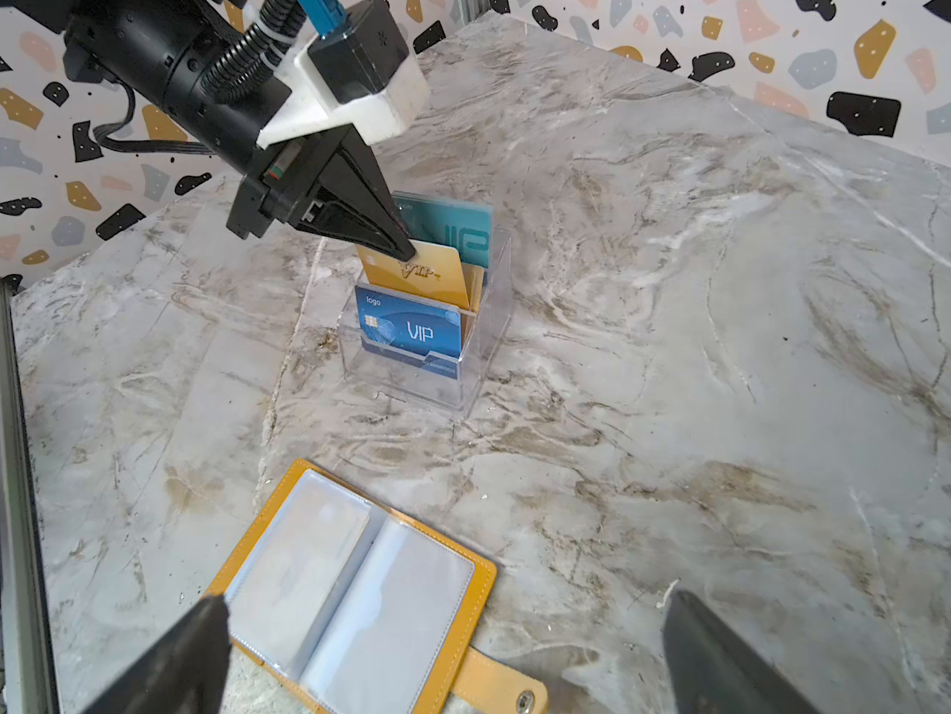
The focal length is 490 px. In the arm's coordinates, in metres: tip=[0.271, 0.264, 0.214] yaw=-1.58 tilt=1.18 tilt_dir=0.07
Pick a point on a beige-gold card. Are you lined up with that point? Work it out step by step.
Beige-gold card: pixel (431, 277)
Spot straight below the gripper: (515, 713)
Gap right in the picture ≈ -0.034 m
Gap up in the picture ≈ 0.236 m
Picture right, in the arm's axes = (cos(yaw), sin(yaw)) = (cos(-1.58), sin(-1.58)) = (-0.009, -1.000)
Picture up, in the arm's axes = (-sin(yaw), cos(yaw)) = (1.000, -0.009)
Move = gap right × picture right + gap up × picture up = -0.034 × (-0.009, -1.000) + 0.236 × (1.000, -0.009) = (0.236, 0.032) m
Goal = tip + move = (0.271, 0.264) + (0.236, 0.032) = (0.507, 0.296) m
Distance to move = √(0.236² + 0.032²) = 0.238 m
Lined up (within 0.02 m)? 0.238 ≥ 0.02, so no
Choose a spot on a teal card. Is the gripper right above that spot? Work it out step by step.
Teal card: pixel (450, 222)
Spot straight below the gripper: (515, 713)
Gap right in the picture ≈ -0.016 m
Gap up in the picture ≈ 0.270 m
Picture right, in the arm's axes = (cos(yaw), sin(yaw)) = (cos(-1.58), sin(-1.58)) = (-0.009, -1.000)
Picture up, in the arm's axes = (-sin(yaw), cos(yaw)) = (1.000, -0.009)
Move = gap right × picture right + gap up × picture up = -0.016 × (-0.009, -1.000) + 0.270 × (1.000, -0.009) = (0.270, 0.014) m
Goal = tip + move = (0.271, 0.264) + (0.270, 0.014) = (0.541, 0.278) m
Distance to move = √(0.270² + 0.014²) = 0.270 m
Lined up (within 0.02 m)? 0.270 ≥ 0.02, so no
